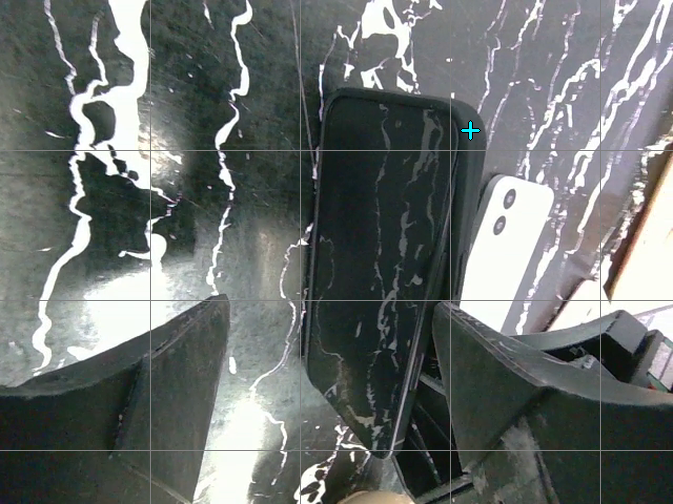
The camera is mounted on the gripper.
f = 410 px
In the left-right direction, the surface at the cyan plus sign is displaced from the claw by 4.1 cm to the right.
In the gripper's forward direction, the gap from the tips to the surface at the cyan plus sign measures 2.6 cm.
